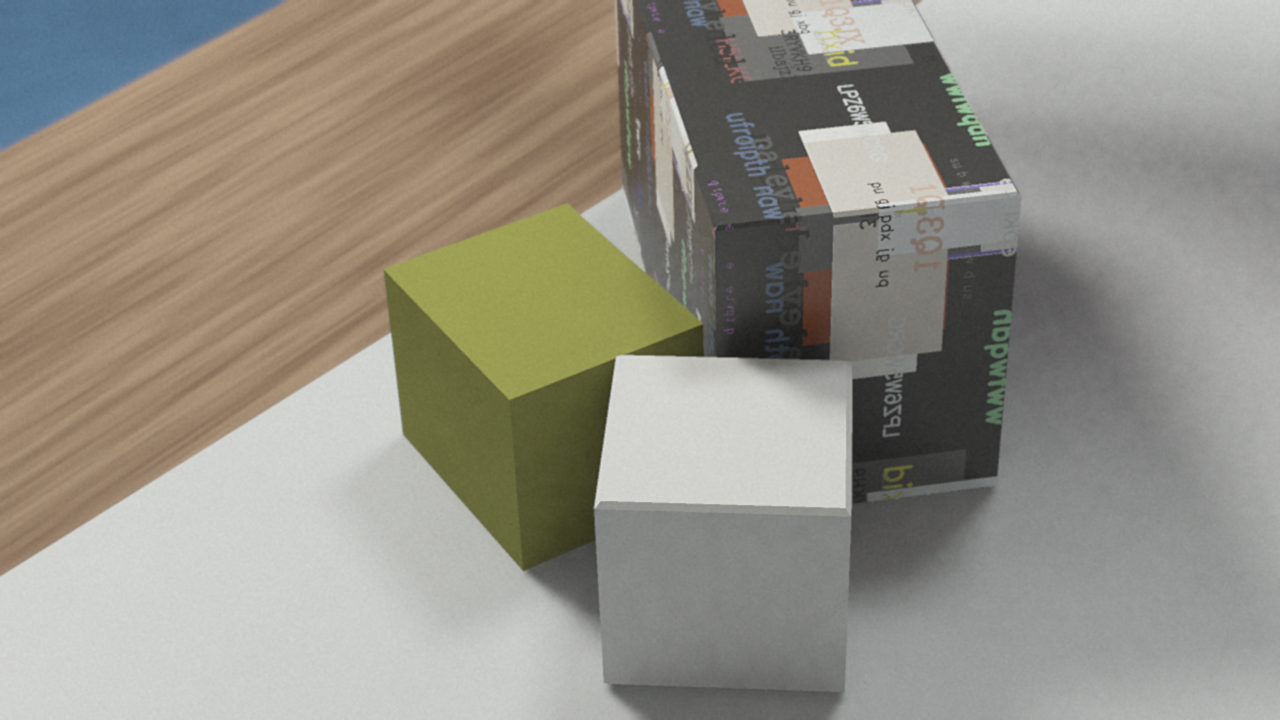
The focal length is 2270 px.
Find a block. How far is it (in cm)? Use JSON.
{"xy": [524, 369], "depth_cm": 46.3}
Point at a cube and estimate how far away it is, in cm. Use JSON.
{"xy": [726, 523], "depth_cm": 42.6}
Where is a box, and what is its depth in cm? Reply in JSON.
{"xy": [829, 214], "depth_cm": 45.0}
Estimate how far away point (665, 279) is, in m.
0.533
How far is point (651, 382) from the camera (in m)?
0.455
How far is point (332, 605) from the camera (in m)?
0.476
